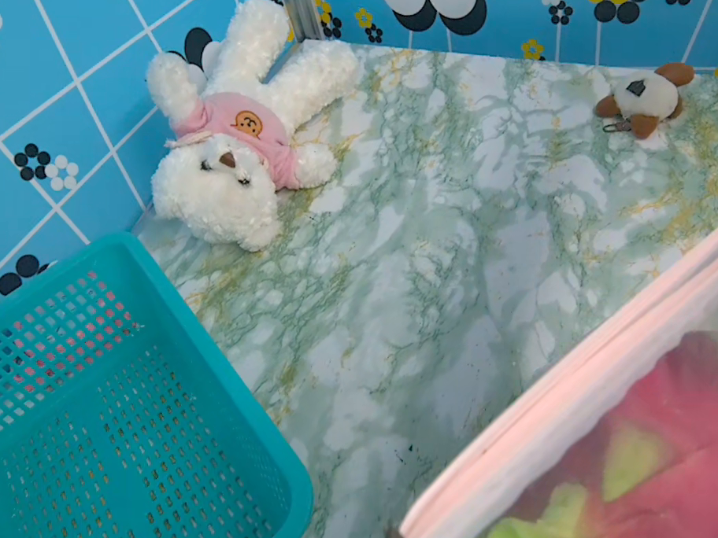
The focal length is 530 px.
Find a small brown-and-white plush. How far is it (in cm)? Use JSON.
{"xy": [643, 99], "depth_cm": 60.3}
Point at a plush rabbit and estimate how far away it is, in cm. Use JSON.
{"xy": [234, 158], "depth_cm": 56.3}
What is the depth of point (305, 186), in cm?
64.4
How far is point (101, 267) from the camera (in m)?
0.503
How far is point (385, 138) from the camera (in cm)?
69.2
